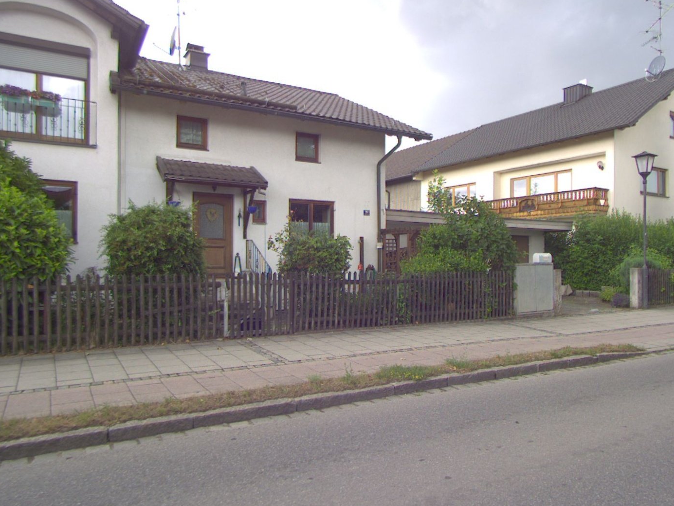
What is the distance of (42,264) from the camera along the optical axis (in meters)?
6.29

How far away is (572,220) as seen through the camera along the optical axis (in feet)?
74.7

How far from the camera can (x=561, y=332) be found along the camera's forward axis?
9.02 metres

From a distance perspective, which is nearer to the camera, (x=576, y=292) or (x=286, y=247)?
(x=286, y=247)

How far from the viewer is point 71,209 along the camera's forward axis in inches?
394

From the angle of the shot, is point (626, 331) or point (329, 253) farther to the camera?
point (626, 331)

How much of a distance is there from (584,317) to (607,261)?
838cm

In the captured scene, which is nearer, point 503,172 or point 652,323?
point 652,323

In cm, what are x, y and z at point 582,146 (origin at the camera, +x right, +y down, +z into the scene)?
(1121, -466, 2230)

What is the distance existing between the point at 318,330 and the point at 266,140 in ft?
20.6

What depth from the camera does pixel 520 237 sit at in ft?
66.1

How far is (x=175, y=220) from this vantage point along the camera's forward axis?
7471mm

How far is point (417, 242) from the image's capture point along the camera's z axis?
1101cm

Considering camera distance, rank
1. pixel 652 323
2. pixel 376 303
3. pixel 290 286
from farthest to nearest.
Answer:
pixel 652 323, pixel 376 303, pixel 290 286

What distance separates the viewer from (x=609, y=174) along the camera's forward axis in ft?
70.0

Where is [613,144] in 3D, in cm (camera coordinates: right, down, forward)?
(1213, -456, 2146)

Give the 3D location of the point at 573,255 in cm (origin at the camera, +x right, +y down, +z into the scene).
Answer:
(922, 8, 1909)

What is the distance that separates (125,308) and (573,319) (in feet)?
29.9

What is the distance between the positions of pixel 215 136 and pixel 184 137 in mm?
758

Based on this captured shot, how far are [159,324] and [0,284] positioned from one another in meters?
2.09

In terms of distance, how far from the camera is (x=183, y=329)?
731 cm

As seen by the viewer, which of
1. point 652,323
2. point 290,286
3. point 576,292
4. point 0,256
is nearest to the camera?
point 0,256

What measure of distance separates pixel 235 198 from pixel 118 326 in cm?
582
